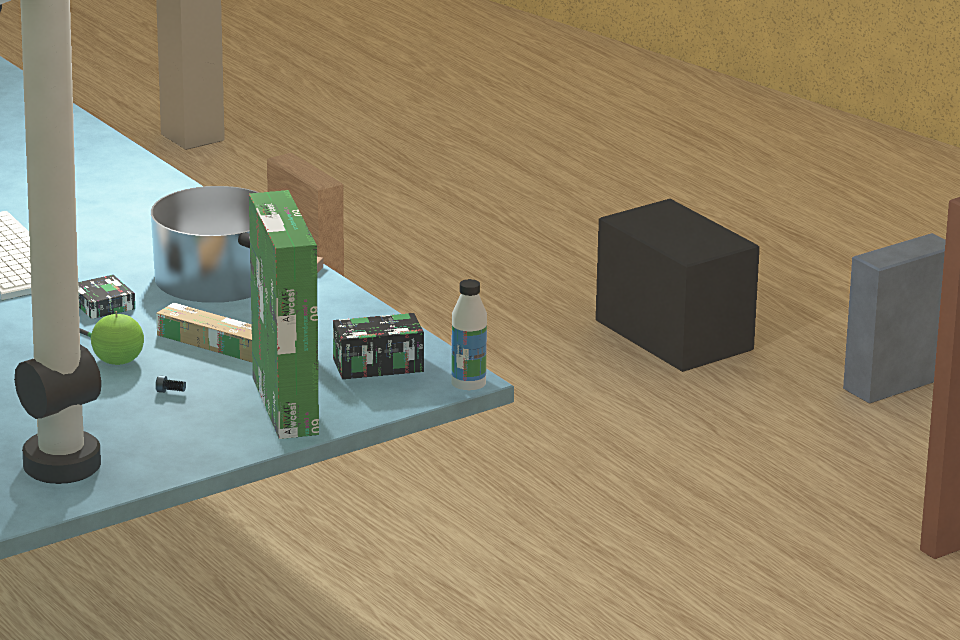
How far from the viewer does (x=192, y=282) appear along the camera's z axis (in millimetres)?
4835

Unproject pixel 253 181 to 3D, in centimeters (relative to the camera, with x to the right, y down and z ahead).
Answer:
(-53.4, -32.6, 731.5)

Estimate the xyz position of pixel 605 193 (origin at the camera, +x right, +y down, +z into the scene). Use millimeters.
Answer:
(294, -297, 7275)

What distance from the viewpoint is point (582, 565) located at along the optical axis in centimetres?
569.3

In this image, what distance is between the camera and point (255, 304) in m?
4.517

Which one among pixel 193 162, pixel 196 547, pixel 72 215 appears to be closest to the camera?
pixel 72 215

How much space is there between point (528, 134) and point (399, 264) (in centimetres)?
83.7

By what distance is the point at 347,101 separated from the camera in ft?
25.558

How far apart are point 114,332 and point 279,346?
0.349 meters

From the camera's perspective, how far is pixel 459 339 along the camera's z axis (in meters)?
4.550

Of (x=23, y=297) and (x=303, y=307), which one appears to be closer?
(x=303, y=307)

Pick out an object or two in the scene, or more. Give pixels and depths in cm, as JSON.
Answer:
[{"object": "pot", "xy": [203, 244], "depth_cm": 480.1}]

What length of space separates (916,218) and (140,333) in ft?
9.734

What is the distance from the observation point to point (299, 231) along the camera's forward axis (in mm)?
4358

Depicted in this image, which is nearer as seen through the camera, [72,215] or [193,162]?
[72,215]

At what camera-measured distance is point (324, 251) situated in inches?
242.33

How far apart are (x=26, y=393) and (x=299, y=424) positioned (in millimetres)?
401

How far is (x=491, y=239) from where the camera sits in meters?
7.026
